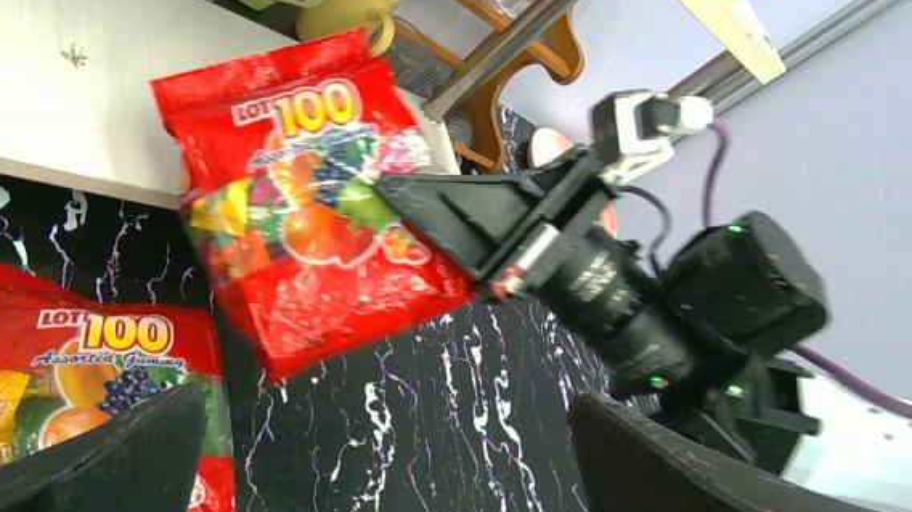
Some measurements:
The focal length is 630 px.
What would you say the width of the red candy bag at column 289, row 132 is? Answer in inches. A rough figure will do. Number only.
5
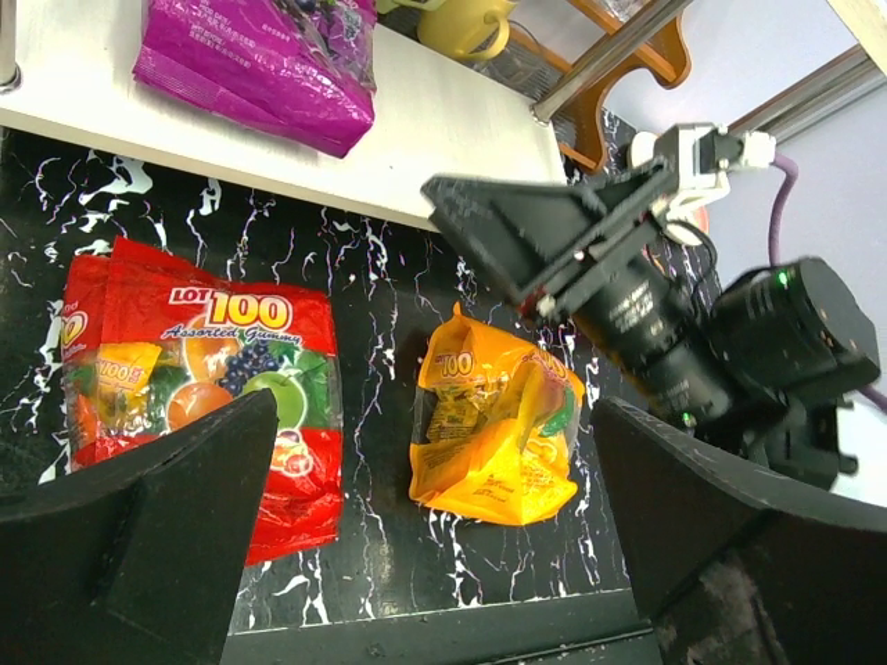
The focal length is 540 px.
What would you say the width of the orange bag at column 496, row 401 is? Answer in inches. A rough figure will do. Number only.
5
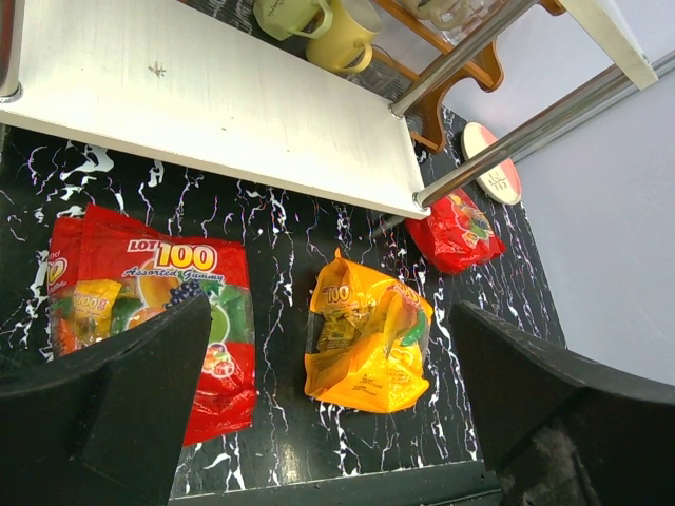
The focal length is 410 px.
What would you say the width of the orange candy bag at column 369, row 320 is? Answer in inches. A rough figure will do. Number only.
5
